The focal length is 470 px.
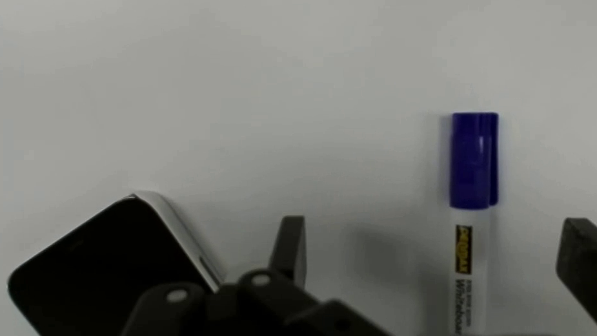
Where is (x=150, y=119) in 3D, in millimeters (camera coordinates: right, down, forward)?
(-59, -19, 197)

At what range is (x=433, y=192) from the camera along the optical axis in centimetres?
19.0

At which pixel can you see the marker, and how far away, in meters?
[471, 221], 0.176 meters

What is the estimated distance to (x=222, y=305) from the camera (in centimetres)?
11.4

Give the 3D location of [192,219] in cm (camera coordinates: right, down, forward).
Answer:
(-4.4, 2.1, 20.1)

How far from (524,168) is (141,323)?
15.3 centimetres

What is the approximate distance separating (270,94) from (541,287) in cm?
13.9

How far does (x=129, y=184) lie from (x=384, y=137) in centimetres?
10.6

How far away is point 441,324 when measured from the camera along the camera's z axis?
196mm

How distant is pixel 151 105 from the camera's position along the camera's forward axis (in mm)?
196

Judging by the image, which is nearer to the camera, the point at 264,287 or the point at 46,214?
the point at 264,287

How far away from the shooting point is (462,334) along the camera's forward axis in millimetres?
182

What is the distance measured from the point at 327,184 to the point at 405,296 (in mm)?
58

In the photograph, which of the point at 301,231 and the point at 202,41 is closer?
the point at 301,231

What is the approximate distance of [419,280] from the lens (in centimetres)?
19.5

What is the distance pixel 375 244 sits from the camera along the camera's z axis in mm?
195

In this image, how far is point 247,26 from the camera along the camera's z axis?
0.620 feet

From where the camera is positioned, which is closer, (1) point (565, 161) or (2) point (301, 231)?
(2) point (301, 231)
